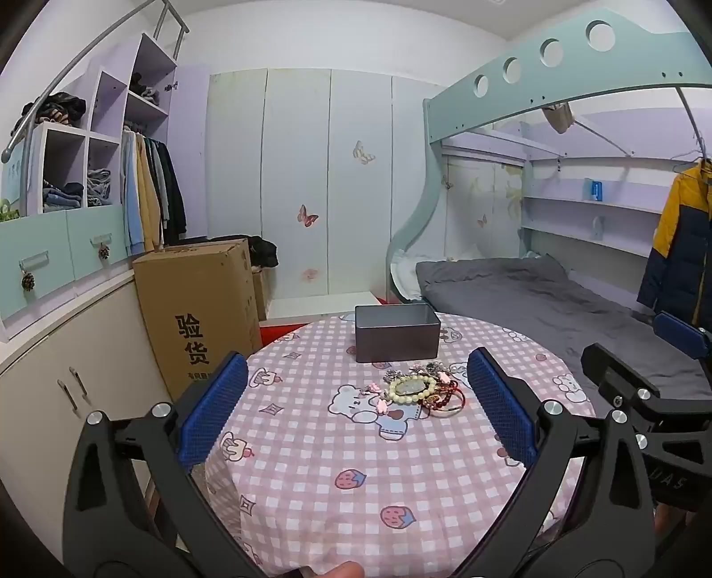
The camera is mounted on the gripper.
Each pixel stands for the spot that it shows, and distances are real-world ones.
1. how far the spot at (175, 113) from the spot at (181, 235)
roughly 75.1 cm
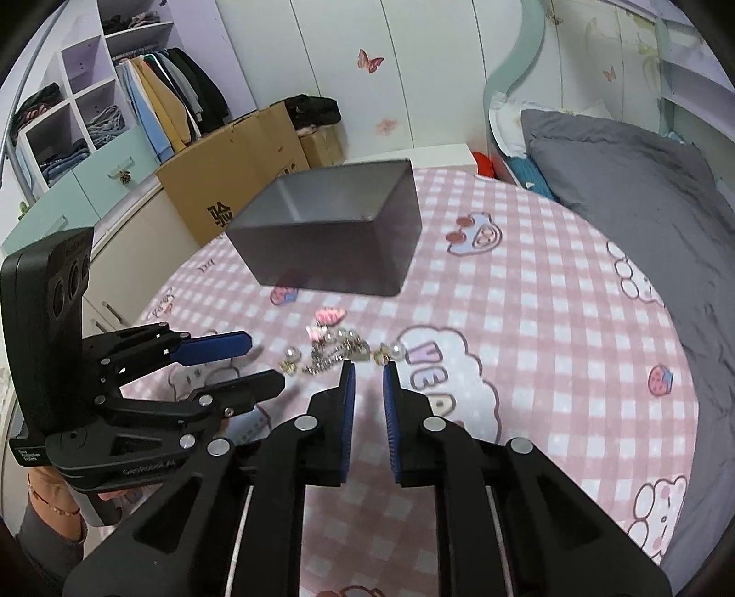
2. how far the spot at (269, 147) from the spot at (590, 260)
roughly 88.3 cm
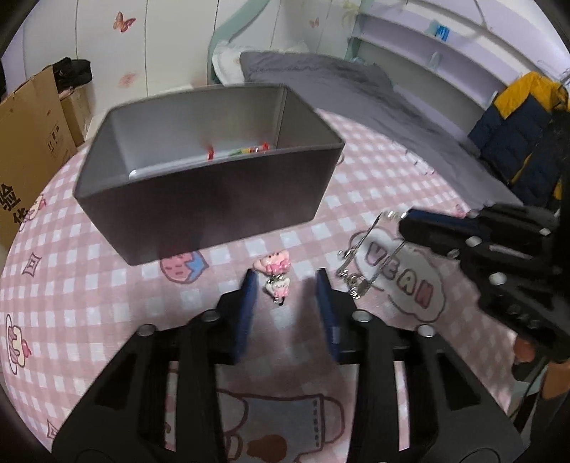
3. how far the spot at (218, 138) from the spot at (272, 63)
roughly 103.5 cm
